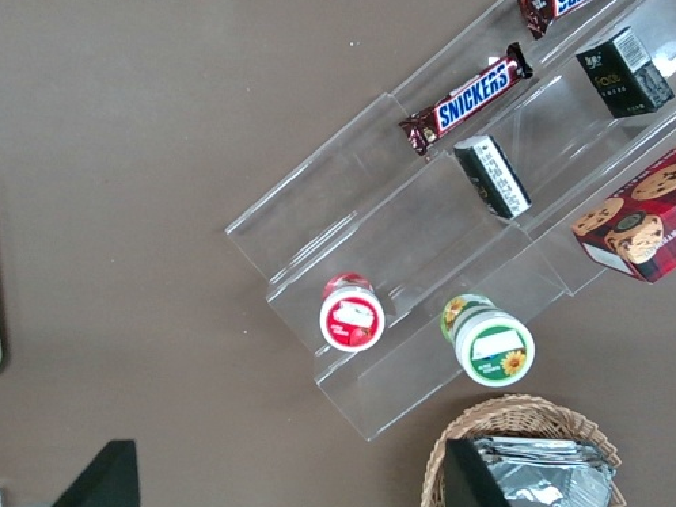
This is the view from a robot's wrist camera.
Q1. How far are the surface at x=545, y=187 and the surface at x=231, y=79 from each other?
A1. about 34.7 centimeters

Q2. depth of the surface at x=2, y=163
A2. about 56.1 centimeters

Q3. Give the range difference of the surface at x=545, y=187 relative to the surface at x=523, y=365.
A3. about 19.7 centimeters

